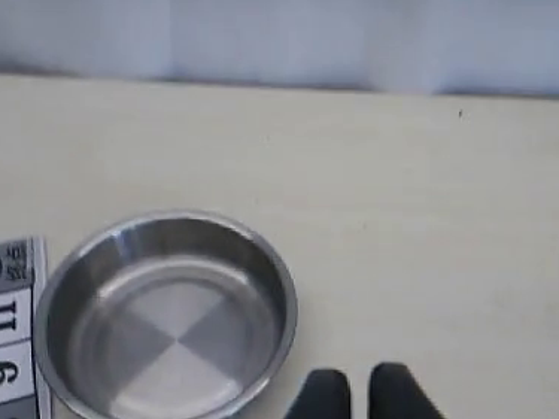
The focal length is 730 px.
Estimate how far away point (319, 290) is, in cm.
58.8
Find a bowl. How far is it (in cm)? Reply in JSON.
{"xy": [167, 319], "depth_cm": 56.5}
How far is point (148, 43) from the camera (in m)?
0.689
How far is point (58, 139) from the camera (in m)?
0.672
